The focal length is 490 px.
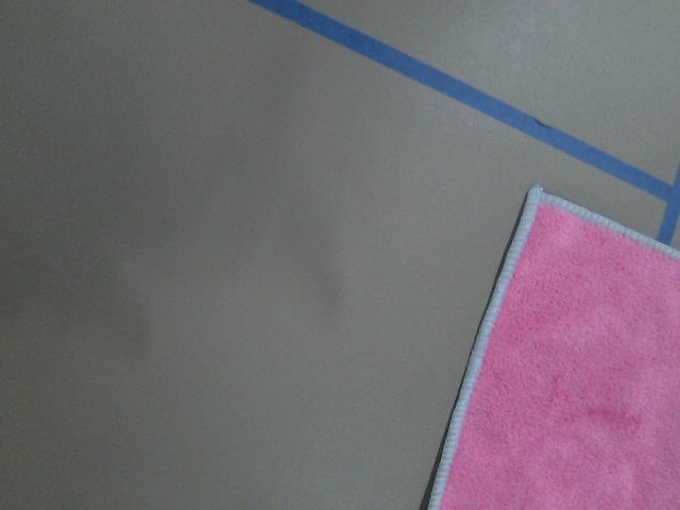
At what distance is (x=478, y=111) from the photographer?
253 mm

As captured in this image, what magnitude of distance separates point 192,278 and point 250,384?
5.5 centimetres

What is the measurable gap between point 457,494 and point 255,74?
9.01 inches

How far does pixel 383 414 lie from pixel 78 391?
0.457ft

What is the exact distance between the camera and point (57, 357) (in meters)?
0.210

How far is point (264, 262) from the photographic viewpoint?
229 mm

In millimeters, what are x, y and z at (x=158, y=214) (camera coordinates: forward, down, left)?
(218, -19, 80)

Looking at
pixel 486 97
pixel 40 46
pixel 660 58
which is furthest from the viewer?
pixel 660 58

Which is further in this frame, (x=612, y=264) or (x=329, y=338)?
(x=612, y=264)

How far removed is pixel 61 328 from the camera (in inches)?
8.26

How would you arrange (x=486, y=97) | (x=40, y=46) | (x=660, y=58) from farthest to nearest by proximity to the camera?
1. (x=660, y=58)
2. (x=486, y=97)
3. (x=40, y=46)

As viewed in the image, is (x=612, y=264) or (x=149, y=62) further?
(x=612, y=264)

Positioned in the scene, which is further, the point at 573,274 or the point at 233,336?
the point at 573,274

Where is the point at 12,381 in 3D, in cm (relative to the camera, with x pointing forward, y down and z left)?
(20.6, 5.2, 13.7)

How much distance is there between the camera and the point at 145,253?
217mm

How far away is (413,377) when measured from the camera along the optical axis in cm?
24.7

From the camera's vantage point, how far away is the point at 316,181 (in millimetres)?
234

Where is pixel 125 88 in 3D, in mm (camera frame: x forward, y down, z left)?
(214, -73, 93)

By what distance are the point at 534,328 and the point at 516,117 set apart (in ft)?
0.365

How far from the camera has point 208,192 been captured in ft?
0.731

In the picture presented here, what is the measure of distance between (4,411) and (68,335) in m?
0.040

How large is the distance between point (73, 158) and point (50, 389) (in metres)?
0.099

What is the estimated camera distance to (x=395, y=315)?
24.4 centimetres
